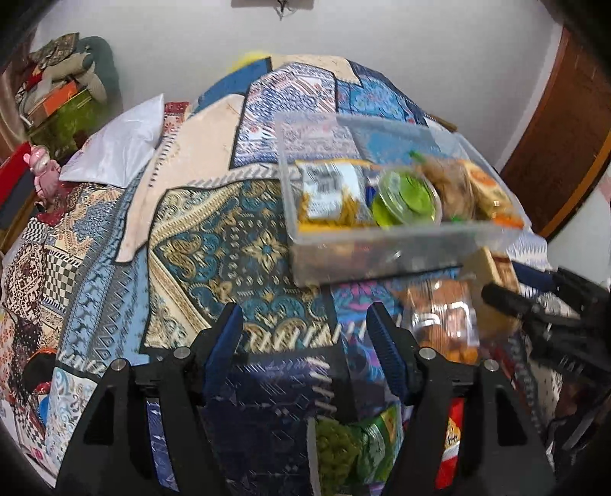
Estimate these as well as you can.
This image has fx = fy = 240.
How much farther into the scene does the point at column 450, row 115 lie than the point at column 351, row 81?
Options: 16.4 inches | 32.5 inches | 4.2 inches | 8.3 inches
-> 32.5 inches
How much farther into the scene does the point at column 439, row 227 lie than the point at column 212, row 394?
Options: 3.0 inches | 4.9 inches | 1.8 inches
-> 3.0 inches
How much farther into the scene does the point at column 469, row 76 lie than the point at column 478, row 180?
Options: 15.4 inches | 30.4 inches
-> 30.4 inches
What's the camera's distance to the point at column 471, row 332?
Options: 2.3 inches | 4.7 inches | 9.9 inches | 1.1 inches
-> 4.7 inches
